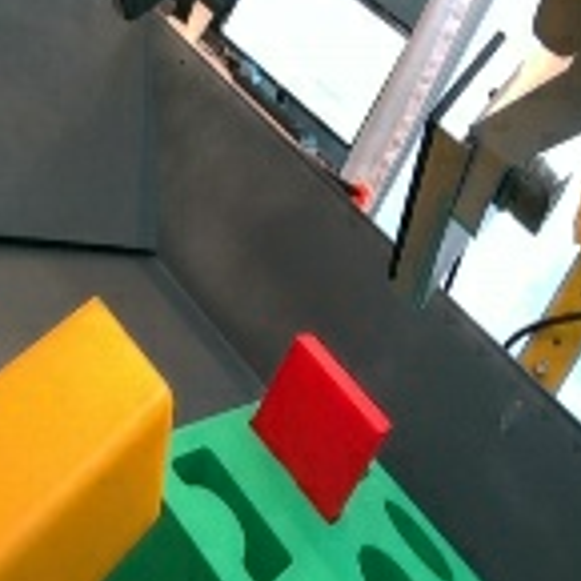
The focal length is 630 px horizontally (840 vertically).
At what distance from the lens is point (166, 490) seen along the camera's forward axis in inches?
11.10

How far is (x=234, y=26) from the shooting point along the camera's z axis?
7.781ft

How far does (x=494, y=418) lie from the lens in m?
0.530

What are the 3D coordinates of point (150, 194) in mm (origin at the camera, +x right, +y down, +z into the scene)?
(-141, -72, 614)

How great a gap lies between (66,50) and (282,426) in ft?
1.056

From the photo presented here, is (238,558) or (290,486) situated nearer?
(238,558)

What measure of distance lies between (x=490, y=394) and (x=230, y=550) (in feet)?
1.034

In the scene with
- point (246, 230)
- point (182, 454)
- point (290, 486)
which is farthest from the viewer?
point (246, 230)

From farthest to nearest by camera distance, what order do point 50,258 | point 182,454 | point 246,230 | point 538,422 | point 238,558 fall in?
point 246,230, point 538,422, point 50,258, point 182,454, point 238,558

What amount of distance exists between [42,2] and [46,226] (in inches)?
5.78

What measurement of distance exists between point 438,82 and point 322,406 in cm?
33.8

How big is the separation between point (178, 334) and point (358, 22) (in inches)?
76.44

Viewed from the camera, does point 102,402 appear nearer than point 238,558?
Yes

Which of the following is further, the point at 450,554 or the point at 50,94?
the point at 50,94

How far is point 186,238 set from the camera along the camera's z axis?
0.609 m

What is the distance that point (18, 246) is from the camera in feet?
1.471

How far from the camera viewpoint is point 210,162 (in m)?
0.617

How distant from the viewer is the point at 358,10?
2279 millimetres

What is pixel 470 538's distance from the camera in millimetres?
520

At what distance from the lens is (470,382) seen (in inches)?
21.20

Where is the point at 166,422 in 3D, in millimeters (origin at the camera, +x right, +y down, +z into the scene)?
(-31, 24, 154)

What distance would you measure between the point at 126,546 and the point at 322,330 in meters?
0.405

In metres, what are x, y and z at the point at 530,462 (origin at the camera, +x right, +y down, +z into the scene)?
(0.190, 0.102, 0.520)
